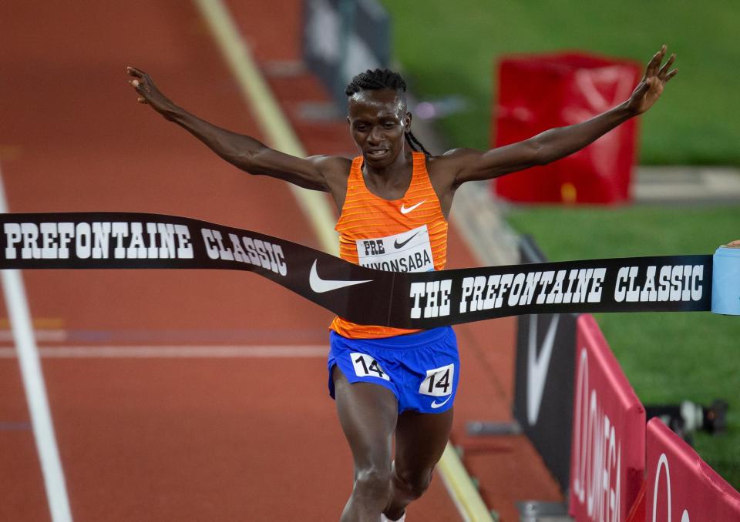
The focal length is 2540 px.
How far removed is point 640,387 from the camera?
19344mm

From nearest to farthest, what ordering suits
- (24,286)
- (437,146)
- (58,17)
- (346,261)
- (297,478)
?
1. (346,261)
2. (297,478)
3. (24,286)
4. (437,146)
5. (58,17)

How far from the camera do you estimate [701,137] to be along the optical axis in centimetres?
3416

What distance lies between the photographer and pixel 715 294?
1185 centimetres

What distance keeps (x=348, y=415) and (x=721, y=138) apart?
2356cm

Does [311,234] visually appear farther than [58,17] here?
No

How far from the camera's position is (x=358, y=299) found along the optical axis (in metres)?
11.6

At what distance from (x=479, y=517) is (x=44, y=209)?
1185 cm

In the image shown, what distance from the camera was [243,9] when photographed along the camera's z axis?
138 ft

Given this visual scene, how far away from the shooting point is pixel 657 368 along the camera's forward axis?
2031 cm

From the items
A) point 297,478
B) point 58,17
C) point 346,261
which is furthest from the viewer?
point 58,17

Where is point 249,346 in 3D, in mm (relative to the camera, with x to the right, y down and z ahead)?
(-965, 681, 20344)

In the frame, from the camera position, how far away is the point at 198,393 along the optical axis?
1842cm

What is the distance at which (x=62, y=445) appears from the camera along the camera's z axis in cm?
1662

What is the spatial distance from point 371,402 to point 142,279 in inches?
475

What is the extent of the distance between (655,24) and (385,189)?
105ft

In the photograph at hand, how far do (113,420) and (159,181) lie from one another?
1039 cm

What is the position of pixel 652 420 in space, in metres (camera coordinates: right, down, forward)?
(1.23, 0.70, 11.11)

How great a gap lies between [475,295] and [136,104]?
69.2ft

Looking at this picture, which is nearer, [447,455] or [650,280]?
[650,280]

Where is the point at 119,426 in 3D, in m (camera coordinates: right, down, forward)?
(-1.69, 1.12, 17.23)

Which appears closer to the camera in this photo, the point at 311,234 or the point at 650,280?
the point at 650,280

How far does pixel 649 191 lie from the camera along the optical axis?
30031mm
